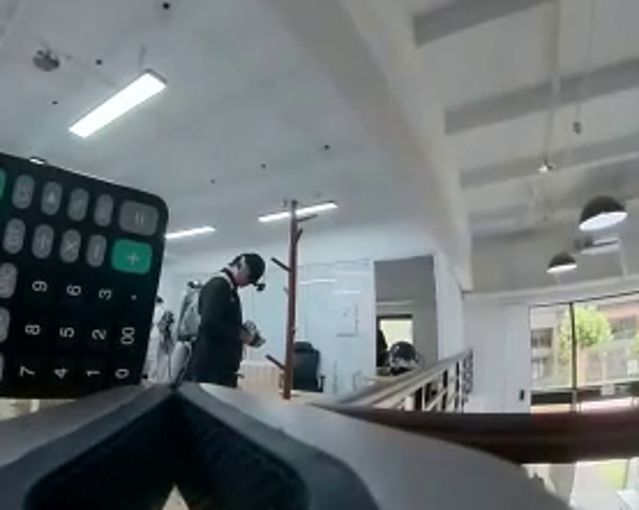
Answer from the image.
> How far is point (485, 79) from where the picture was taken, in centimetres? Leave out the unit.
373.1
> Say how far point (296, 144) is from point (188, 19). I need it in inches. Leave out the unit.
95.6
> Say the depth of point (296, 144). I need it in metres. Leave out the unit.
4.709
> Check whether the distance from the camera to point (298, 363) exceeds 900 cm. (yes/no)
no
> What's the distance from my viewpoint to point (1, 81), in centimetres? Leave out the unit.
245.1
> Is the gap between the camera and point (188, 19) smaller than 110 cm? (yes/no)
no
